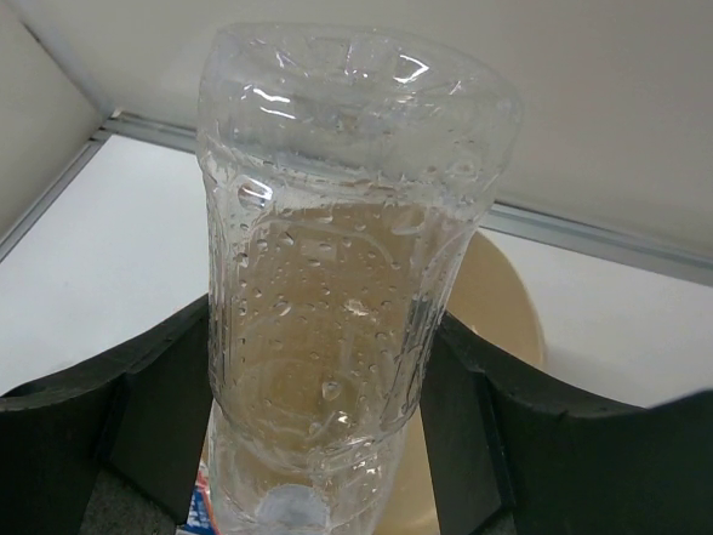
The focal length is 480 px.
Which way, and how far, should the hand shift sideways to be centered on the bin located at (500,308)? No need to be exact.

The side-to-side move that centers the gripper on the bin located at (500,308) is 12 centimetres to the right.

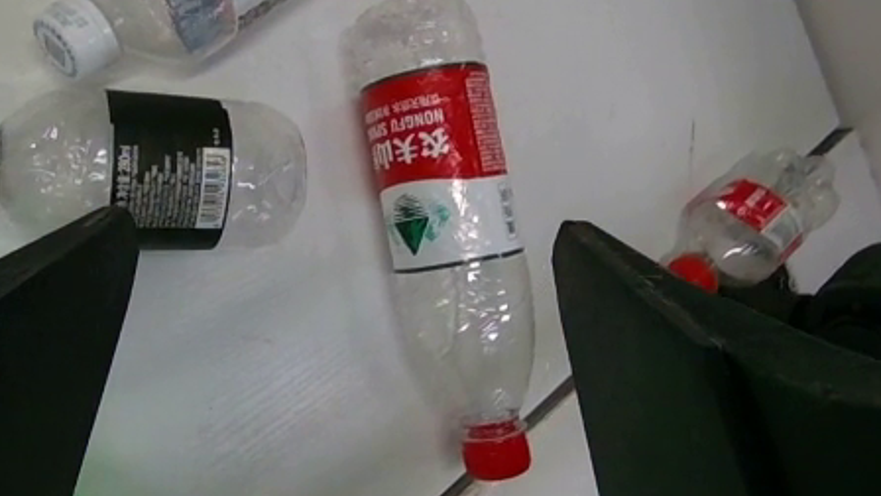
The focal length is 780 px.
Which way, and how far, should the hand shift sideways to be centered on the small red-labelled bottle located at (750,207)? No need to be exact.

The side-to-side move that centers the gripper on the small red-labelled bottle located at (750,207) is 25 centimetres to the right.

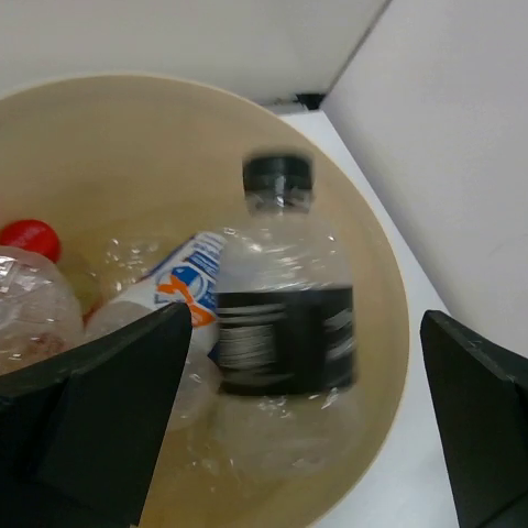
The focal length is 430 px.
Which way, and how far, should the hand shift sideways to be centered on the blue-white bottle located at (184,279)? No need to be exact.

The side-to-side move that centers the gripper on the blue-white bottle located at (184,279) is 6 centimetres to the left.

